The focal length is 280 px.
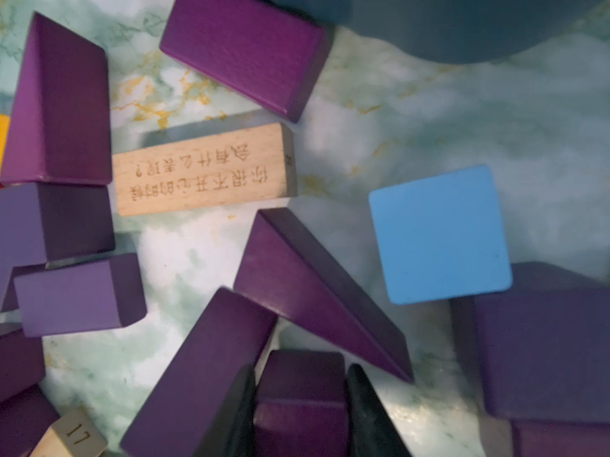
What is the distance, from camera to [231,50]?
0.101m

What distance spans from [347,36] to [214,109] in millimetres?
60

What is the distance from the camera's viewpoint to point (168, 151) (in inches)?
4.27

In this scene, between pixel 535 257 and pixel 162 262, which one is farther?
pixel 162 262

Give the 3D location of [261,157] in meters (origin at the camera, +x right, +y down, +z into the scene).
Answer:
(-0.016, -0.024, 0.101)

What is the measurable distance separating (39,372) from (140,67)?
0.156 metres

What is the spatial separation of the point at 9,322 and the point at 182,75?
15.9 cm

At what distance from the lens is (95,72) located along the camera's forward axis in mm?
119

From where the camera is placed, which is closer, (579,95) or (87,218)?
(579,95)

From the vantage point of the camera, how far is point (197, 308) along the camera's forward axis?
12.7 centimetres

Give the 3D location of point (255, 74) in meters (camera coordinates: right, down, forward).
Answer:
(-0.018, -0.052, 0.100)

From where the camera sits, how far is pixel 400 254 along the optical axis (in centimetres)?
7.9

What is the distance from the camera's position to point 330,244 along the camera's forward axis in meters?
0.112

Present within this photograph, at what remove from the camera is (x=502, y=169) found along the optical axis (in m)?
0.099

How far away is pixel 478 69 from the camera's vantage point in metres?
0.099

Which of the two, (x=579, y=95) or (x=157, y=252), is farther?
(x=157, y=252)

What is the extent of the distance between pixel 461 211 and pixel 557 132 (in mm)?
52

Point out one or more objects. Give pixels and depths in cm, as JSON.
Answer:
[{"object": "purple brick", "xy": [299, 428], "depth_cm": 7.3}]
